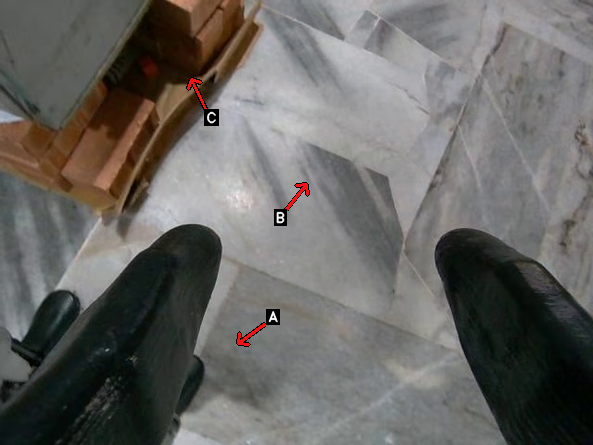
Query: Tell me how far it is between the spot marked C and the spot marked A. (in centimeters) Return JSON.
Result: {"result_cm": 57.2}
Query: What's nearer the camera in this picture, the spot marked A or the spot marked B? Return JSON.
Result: {"result": "spot marked A"}
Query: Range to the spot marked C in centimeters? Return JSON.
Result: {"result_cm": 82.6}
